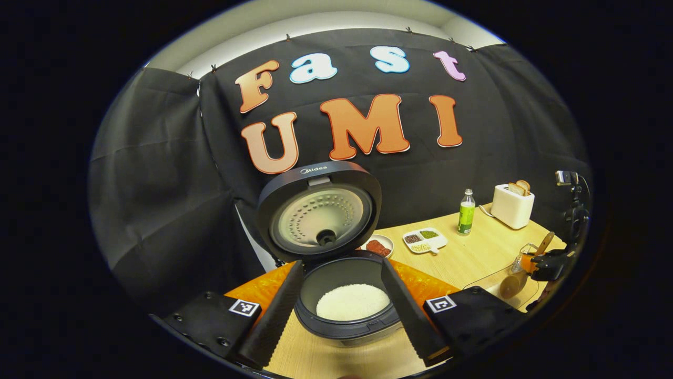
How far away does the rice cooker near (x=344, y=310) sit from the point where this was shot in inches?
11.9 inches
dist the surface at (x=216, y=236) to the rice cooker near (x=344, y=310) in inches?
29.8 inches
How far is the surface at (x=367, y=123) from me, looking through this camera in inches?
25.6 inches
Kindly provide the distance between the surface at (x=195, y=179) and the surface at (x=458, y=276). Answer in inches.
46.2 inches
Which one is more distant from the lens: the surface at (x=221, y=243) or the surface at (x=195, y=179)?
the surface at (x=221, y=243)
